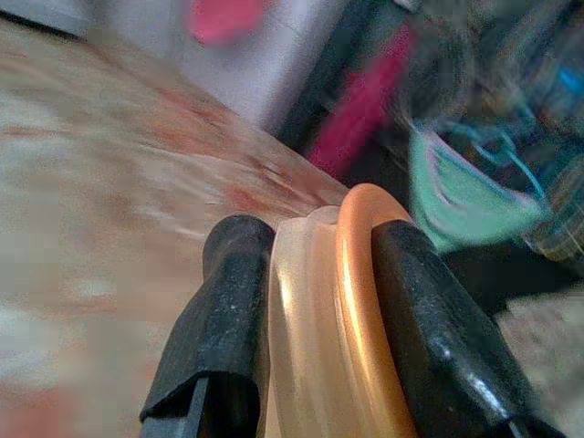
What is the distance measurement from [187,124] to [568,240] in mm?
641

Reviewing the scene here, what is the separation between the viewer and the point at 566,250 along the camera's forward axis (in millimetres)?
630

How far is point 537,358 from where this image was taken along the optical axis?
65.3 cm

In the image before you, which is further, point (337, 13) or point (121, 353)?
point (337, 13)

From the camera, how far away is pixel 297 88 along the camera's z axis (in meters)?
0.824

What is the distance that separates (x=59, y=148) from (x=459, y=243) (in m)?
0.590

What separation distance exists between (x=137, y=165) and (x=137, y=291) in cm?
16.7

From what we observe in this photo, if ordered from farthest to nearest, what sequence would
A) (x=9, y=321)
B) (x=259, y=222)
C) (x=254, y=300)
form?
1. (x=9, y=321)
2. (x=259, y=222)
3. (x=254, y=300)

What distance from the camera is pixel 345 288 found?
7.4 centimetres

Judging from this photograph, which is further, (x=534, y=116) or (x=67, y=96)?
(x=534, y=116)

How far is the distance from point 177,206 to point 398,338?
0.300 metres

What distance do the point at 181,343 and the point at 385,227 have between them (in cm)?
5.3

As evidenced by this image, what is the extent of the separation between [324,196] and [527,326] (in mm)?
439

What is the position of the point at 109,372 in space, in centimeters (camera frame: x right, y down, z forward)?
(-9.5, 7.7, 18.3)

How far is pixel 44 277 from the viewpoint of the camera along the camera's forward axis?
0.680 feet

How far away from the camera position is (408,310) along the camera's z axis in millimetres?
65

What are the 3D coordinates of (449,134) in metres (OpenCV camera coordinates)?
(0.267, -0.149, 0.652)

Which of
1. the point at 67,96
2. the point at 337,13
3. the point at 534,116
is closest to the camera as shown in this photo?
the point at 67,96

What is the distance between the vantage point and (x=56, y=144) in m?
0.317

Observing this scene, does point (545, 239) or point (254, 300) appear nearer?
point (254, 300)

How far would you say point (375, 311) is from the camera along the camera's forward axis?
0.239 feet

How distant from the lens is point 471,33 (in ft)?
1.997

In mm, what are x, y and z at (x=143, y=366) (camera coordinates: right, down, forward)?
(-82, 79, 194)
